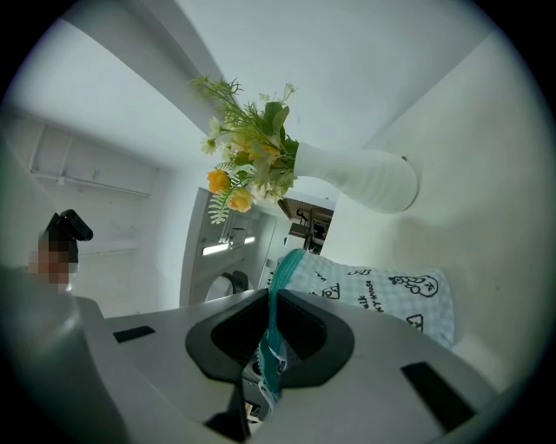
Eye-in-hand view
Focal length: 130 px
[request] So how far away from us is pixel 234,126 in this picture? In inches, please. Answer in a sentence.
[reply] In camera coordinates, pixel 234,126 has a depth of 5.3 inches.
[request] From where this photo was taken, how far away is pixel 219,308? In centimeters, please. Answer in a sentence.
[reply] Seen from the camera, pixel 219,308 lies at a depth of 7.0 centimeters.
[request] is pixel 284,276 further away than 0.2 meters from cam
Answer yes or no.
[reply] No
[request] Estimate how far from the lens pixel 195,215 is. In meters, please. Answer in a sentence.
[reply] The distance from the camera to pixel 195,215 is 1.448 meters.
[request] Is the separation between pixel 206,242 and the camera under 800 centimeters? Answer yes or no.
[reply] Yes
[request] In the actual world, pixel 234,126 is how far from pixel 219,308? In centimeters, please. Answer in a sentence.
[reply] Between pixel 234,126 and pixel 219,308, the distance is 18.6 centimeters.
